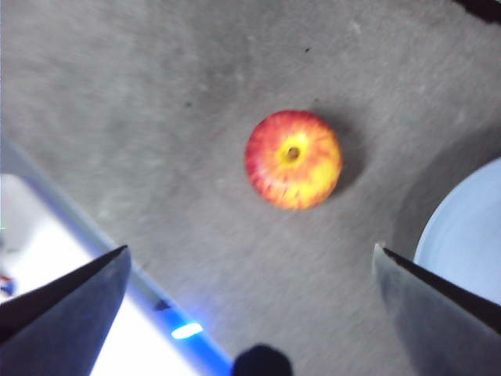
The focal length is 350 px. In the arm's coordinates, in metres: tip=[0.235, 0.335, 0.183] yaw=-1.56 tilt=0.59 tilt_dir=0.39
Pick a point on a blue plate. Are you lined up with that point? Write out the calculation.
Blue plate: at (470, 235)
Where the gripper would land: (302, 251)
Error right in the picture ~ 0.124 m
Error up in the picture ~ 0.014 m
Picture right, in the arm's axes = (cos(yaw), sin(yaw)) = (cos(-1.56), sin(-1.56)) = (0.011, -1.000)
Picture up, in the arm's axes = (-sin(yaw), cos(yaw)) = (1.000, 0.011)
Move = error right * picture right + error up * picture up = 0.124 * (0.011, -1.000) + 0.014 * (1.000, 0.011) = (0.015, -0.124) m
Target = tip + move = (0.235, 0.335) + (0.015, -0.124) = (0.250, 0.211) m
Length of the move = sqrt(0.015**2 + (-0.124)**2) = 0.125 m
Lined up (within 0.02 m)? 0.125 >= 0.02, so no
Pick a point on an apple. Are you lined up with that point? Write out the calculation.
Apple: at (293, 160)
Where the gripper would land: (302, 251)
Error right in the picture ~ 0.002 m
Error up in the picture ~ 0.062 m
Picture right, in the arm's axes = (cos(yaw), sin(yaw)) = (cos(-1.56), sin(-1.56)) = (0.011, -1.000)
Picture up, in the arm's axes = (-sin(yaw), cos(yaw)) = (1.000, 0.011)
Move = error right * picture right + error up * picture up = 0.002 * (0.011, -1.000) + 0.062 * (1.000, 0.011) = (0.062, -0.001) m
Target = tip + move = (0.235, 0.335) + (0.062, -0.001) = (0.297, 0.334) m
Length of the move = sqrt(0.062**2 + (-0.001)**2) = 0.062 m
Lined up (within 0.02 m)? 0.062 >= 0.02, so no
